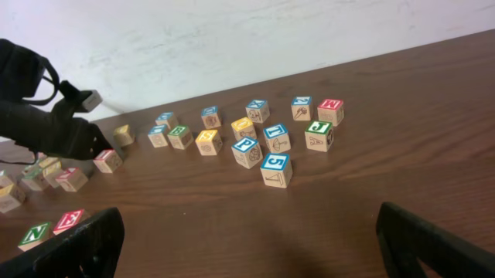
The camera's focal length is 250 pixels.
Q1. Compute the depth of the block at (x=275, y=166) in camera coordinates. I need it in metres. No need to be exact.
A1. It's about 0.30 metres away.

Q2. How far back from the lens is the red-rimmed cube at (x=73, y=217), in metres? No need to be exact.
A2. The camera is 0.32 metres from the red-rimmed cube at (x=73, y=217).

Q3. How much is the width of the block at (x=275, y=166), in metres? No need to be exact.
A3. Approximately 0.04 metres.

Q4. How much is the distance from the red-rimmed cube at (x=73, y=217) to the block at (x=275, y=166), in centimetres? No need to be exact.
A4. roughly 27 centimetres

